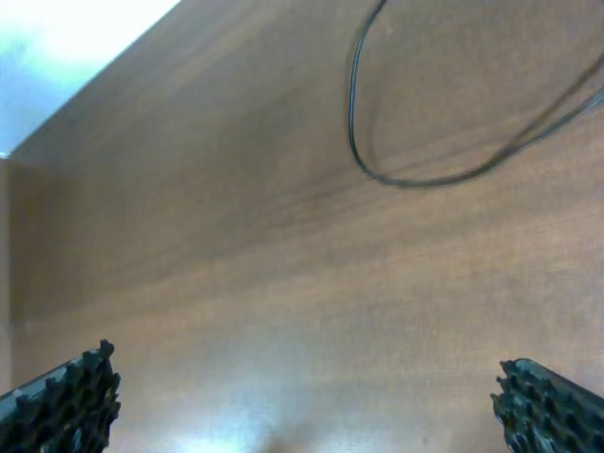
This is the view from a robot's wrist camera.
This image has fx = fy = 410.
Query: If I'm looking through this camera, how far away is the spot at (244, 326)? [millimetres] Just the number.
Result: 502
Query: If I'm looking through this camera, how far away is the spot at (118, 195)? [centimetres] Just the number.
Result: 69.7
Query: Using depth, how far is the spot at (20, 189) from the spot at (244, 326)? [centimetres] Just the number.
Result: 75.2
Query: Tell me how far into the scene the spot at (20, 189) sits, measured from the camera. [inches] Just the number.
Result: 37.1
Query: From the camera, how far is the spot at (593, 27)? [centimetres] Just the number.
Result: 31.8
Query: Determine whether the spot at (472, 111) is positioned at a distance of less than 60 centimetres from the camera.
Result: Yes.
